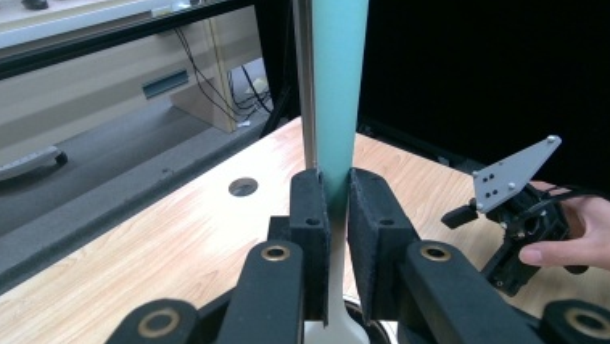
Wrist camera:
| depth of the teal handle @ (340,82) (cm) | 8.5 |
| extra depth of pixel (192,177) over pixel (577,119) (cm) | 65.8 |
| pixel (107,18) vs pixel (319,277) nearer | pixel (319,277) |
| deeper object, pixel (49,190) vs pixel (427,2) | pixel (49,190) |
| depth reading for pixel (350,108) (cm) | 9.0 |
